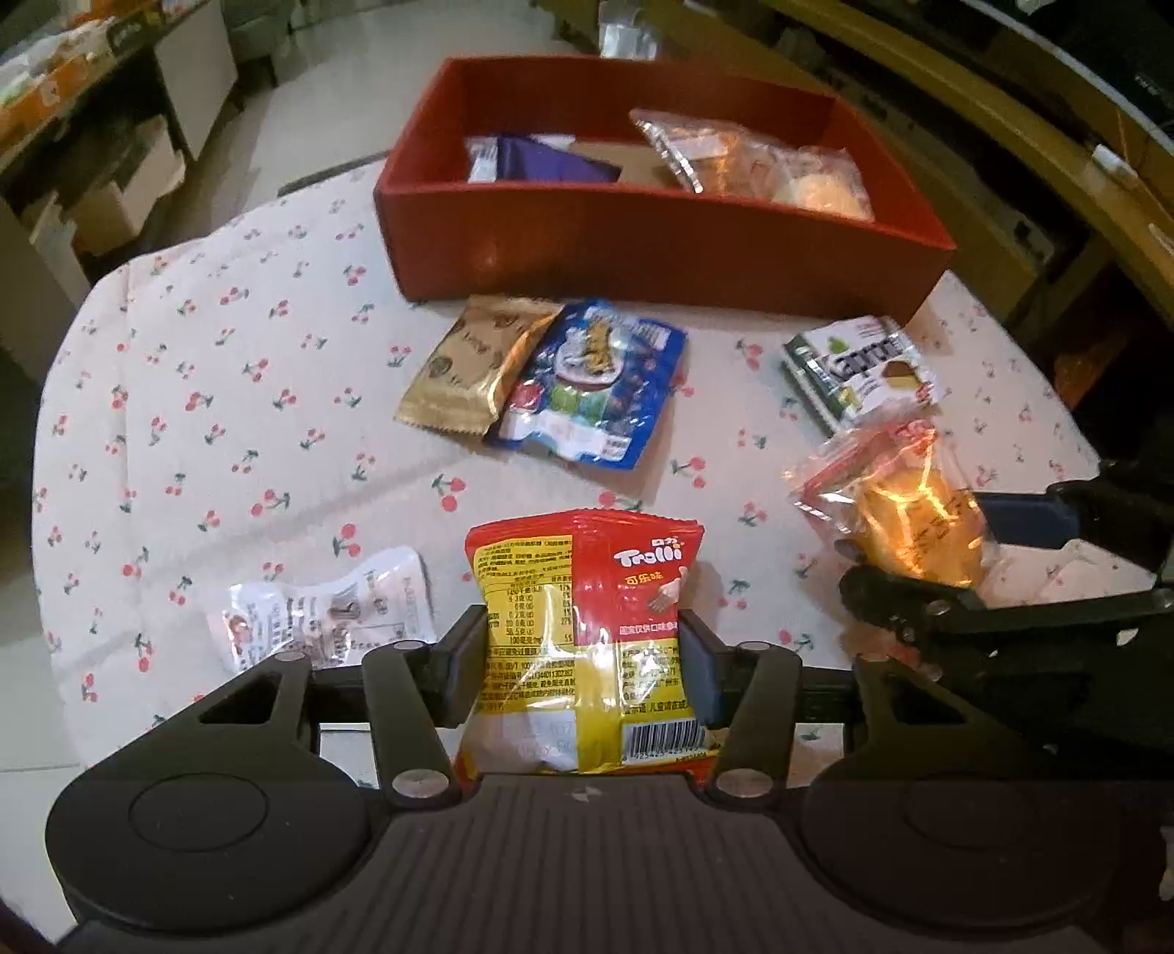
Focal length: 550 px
Which of these is longer in real life, the blue packet @ (588, 395) or the red box @ (552, 240)?
The red box
For the blue packet @ (588, 395), the stationary target, which direction must the white packet @ (376, 604) be moved horizontally in the image?
Right
Taking the cherry-print cloth @ (218, 435) as the starting point, is the red box @ (552, 240) up or down in the frame?
Up
Horizontally in the photo, is the path from the blue packet @ (588, 395) to the cherry-print cloth @ (218, 435) to the right or to the left?
Left
